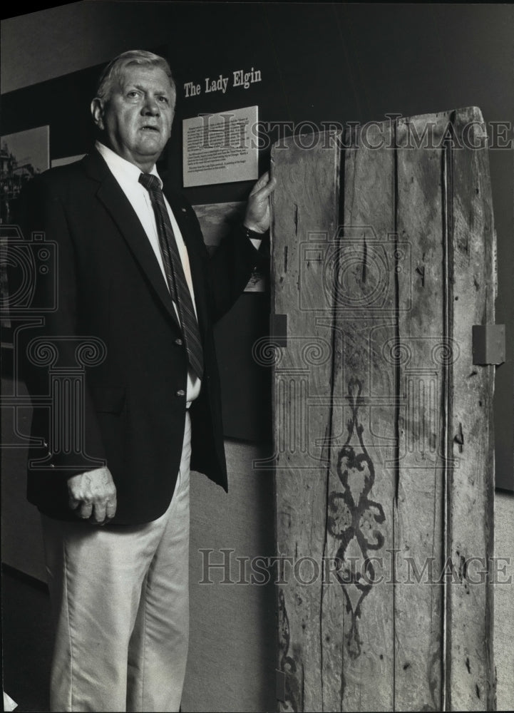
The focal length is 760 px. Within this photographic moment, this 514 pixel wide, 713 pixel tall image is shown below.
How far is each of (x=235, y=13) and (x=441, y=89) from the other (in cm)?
65

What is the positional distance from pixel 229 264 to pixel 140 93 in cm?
55

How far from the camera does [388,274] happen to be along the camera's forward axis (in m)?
2.01

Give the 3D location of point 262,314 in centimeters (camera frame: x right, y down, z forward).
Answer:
(2, -12, 219)

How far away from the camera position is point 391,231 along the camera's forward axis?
6.57ft

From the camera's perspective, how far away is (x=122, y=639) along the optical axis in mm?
2213

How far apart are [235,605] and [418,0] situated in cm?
175

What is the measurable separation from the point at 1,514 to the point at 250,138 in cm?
163

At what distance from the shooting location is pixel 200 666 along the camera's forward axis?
235 centimetres

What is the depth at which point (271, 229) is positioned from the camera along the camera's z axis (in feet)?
7.07

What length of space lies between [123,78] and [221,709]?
6.29ft

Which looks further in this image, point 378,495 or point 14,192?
point 14,192

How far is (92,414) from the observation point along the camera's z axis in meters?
2.20

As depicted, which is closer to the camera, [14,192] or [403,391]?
[403,391]

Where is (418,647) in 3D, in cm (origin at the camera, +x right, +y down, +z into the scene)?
(43, 77, 202)

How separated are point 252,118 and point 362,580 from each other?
1.31m

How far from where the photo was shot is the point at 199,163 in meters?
2.22

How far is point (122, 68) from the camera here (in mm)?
2223

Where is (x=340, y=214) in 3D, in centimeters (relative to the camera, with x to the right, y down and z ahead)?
(23, -38, 206)

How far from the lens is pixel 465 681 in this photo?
1980 millimetres

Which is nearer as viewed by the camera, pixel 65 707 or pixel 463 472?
pixel 463 472
